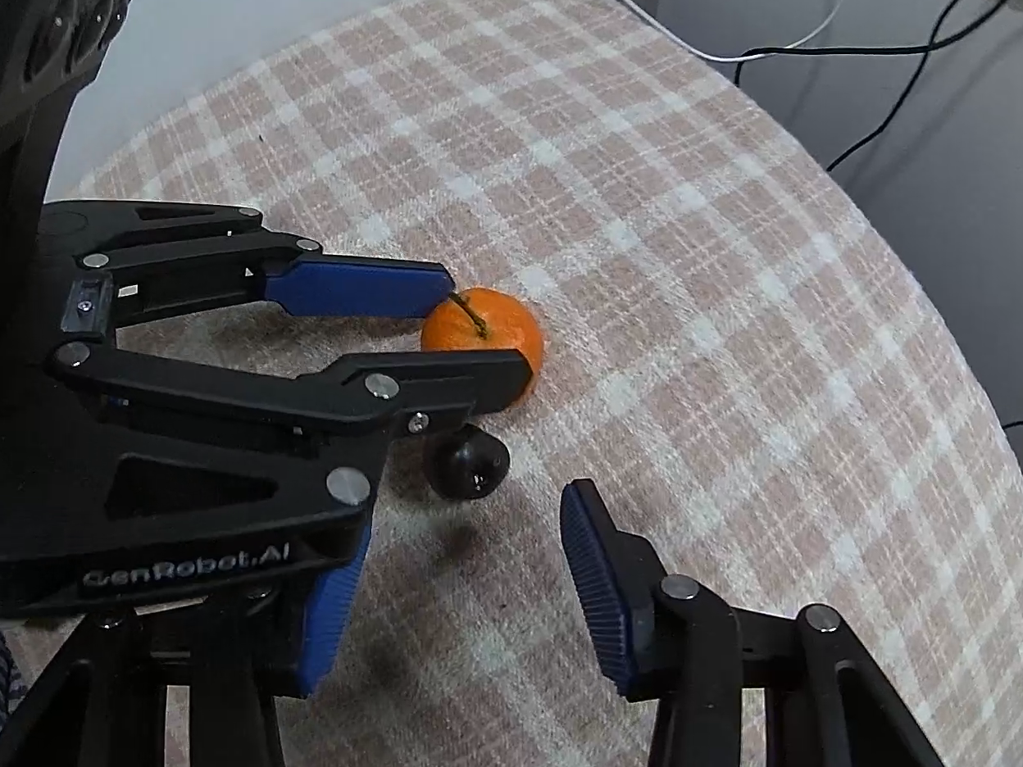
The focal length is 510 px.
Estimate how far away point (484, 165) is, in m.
0.194
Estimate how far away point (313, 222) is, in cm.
19.0
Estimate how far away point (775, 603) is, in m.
0.128
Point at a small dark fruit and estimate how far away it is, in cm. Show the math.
Position in the image: (468, 464)
Opposite edges: (426, 477), (507, 449)
Size in pixels = √((507 - 426)² + (477 - 449)²) = 86 px
Physical size ≈ 2.4 cm
Distance from the camera = focal length × physical size / size in pixels = 510 × 2.4 / 86 = 14.2 cm
